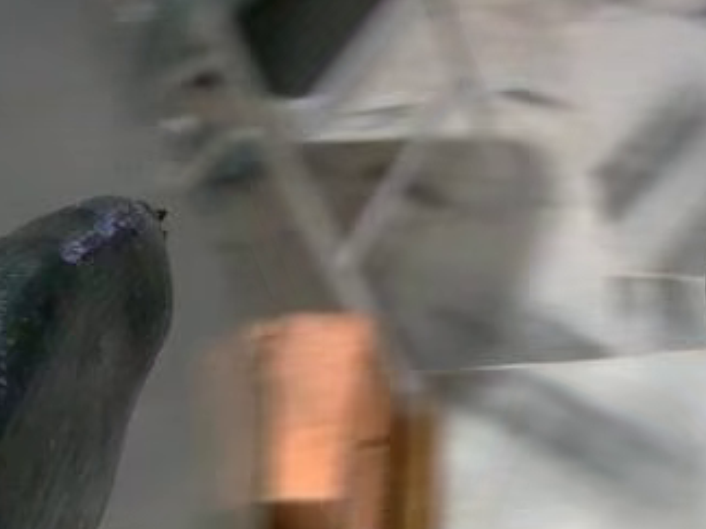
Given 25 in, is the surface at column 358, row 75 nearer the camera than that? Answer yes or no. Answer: no
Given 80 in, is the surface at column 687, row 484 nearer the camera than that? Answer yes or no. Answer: yes
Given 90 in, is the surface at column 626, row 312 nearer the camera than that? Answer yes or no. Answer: yes
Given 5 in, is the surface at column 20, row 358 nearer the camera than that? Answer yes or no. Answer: yes
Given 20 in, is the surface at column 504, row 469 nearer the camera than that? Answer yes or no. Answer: no
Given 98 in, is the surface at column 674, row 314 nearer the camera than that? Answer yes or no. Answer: yes
